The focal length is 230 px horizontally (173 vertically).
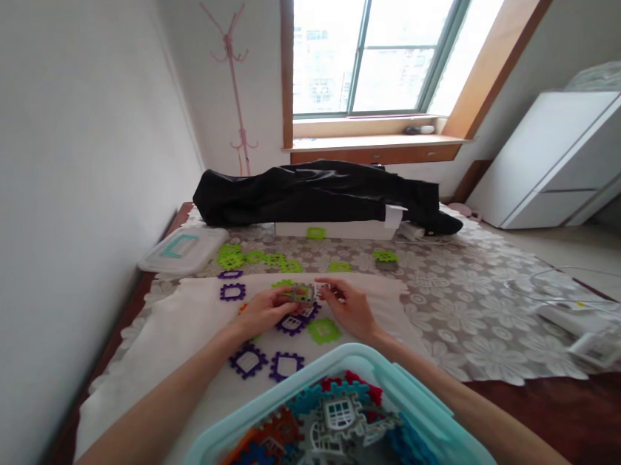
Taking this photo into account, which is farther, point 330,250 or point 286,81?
point 286,81

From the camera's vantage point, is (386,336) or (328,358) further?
(386,336)

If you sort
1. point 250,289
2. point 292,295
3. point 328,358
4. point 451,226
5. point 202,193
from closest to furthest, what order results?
point 328,358
point 292,295
point 250,289
point 202,193
point 451,226

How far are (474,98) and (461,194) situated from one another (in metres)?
1.268

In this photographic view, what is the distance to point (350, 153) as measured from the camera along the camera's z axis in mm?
2061

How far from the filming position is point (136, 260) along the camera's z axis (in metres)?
0.558

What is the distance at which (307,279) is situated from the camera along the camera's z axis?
0.533 meters

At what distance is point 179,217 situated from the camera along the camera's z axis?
2.699 feet

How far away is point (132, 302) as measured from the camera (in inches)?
18.55

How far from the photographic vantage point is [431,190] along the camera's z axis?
679 mm

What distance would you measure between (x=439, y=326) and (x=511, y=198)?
2350mm

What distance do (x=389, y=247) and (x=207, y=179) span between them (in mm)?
596

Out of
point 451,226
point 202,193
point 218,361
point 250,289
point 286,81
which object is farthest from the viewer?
point 286,81

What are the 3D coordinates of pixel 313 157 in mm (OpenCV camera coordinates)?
(20, -812, 1964)

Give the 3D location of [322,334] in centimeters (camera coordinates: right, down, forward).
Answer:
(2.1, 25.1, 43.3)

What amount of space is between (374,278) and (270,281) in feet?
0.808

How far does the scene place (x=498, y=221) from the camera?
8.005 feet

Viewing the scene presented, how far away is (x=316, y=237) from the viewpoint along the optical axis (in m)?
0.714

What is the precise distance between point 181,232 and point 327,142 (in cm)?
178.7

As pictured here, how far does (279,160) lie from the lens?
1.798 m

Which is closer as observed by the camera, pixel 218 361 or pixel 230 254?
pixel 218 361

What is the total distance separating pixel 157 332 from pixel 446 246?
0.763 meters

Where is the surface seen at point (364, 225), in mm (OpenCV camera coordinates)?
(148, -26, 691)
